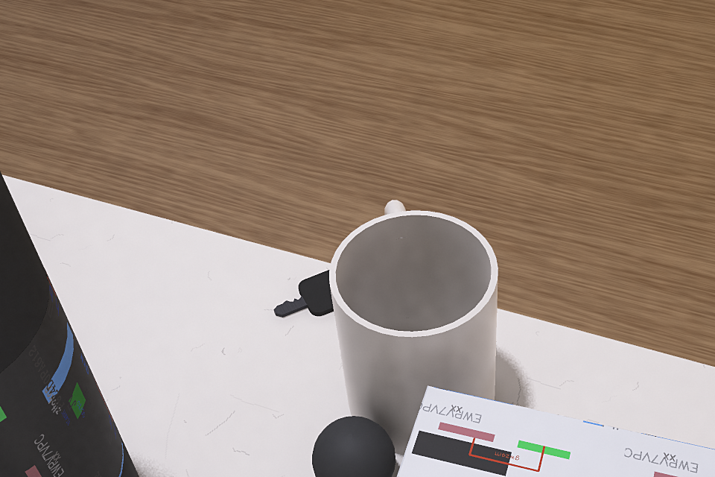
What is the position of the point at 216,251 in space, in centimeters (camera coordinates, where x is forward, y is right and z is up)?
(61.4, -8.5, -0.8)

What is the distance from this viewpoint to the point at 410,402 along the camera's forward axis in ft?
1.550

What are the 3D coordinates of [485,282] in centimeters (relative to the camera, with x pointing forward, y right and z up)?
(48.5, 6.1, -2.1)

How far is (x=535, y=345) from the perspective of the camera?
547 mm

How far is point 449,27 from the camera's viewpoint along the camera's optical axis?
7.285 ft

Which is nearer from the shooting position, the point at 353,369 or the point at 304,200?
the point at 353,369

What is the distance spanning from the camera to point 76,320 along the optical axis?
586mm

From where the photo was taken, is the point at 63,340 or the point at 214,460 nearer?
the point at 63,340

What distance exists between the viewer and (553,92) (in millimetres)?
2038

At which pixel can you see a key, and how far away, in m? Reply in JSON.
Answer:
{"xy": [310, 297], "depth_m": 0.578}

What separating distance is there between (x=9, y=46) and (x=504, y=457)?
2.143 metres

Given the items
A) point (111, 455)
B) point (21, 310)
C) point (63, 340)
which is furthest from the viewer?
point (111, 455)

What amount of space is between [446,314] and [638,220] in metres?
1.324

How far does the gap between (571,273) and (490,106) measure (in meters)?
0.458

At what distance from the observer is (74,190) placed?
1.955m

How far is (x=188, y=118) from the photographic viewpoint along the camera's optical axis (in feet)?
6.812

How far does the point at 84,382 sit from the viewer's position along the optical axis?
0.423 m

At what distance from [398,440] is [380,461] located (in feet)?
0.100
